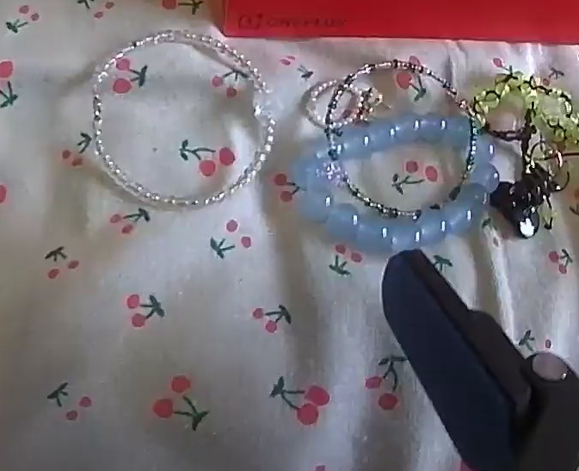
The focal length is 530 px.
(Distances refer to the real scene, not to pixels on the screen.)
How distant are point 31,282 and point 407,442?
0.419ft

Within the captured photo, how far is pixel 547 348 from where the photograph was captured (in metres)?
0.17

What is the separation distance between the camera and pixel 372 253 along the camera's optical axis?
17.6cm

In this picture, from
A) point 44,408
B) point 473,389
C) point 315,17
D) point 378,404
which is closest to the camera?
point 473,389

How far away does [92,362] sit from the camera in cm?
14.7

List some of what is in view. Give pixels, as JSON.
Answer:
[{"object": "clear bead bracelet", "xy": [182, 120]}, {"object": "pale blue bead bracelet", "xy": [393, 194]}, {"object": "yellow-green bead bracelet", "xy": [531, 108]}]

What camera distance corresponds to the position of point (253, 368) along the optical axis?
156mm

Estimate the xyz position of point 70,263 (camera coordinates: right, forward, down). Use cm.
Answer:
(-6.6, 15.3, 1.0)

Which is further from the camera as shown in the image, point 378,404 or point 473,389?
point 378,404

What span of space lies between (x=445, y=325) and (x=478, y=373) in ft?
0.04

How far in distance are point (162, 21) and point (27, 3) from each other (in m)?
0.06

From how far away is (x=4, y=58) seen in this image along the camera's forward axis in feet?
0.54

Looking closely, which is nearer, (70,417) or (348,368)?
(70,417)

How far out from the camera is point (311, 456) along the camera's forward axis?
15.3 centimetres

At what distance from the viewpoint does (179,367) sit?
0.15 m

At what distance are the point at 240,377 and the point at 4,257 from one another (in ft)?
0.27

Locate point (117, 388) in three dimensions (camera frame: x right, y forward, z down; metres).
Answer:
(-0.047, 0.146, 0.047)

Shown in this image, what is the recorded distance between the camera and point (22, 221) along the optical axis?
15.4 centimetres
